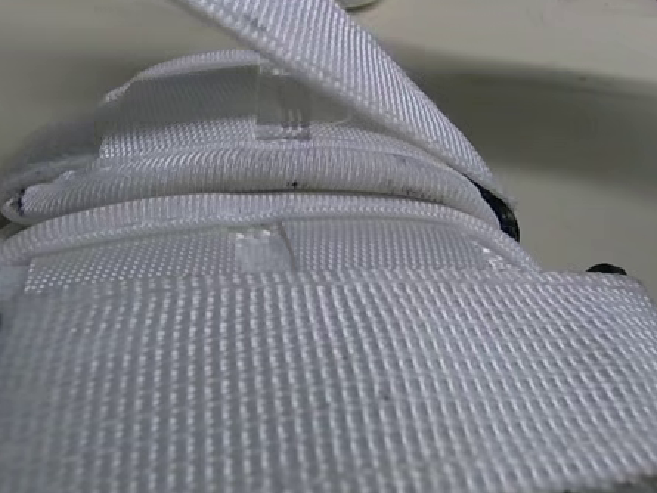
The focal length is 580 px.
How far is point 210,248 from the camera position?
0.07 metres

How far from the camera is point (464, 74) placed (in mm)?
224

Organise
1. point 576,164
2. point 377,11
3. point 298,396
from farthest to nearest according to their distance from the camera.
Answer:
point 377,11, point 576,164, point 298,396

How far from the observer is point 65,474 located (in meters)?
0.05

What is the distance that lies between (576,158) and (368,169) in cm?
13.6

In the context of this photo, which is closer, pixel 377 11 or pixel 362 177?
pixel 362 177

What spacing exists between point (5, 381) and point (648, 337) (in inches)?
2.70

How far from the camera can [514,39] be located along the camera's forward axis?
0.26 m

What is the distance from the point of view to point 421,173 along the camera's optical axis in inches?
3.21

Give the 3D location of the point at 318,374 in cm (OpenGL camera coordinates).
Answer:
(-0.1, -1.3, -5.8)

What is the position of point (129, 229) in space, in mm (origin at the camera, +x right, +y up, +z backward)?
(-24, 2, -71)

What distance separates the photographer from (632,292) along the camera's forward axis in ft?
0.23

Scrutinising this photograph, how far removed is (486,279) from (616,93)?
204 millimetres

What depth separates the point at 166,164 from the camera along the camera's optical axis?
0.259 ft

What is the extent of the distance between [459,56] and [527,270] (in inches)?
7.43

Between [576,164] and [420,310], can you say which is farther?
[576,164]

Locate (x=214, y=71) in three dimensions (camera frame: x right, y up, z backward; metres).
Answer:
(-0.018, 0.028, -0.092)

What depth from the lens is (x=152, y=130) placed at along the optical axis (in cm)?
8.4

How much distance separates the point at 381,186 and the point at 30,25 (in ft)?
0.61

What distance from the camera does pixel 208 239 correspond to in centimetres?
6.9

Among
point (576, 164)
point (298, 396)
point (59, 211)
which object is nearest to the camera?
point (298, 396)

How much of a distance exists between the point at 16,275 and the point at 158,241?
17 millimetres
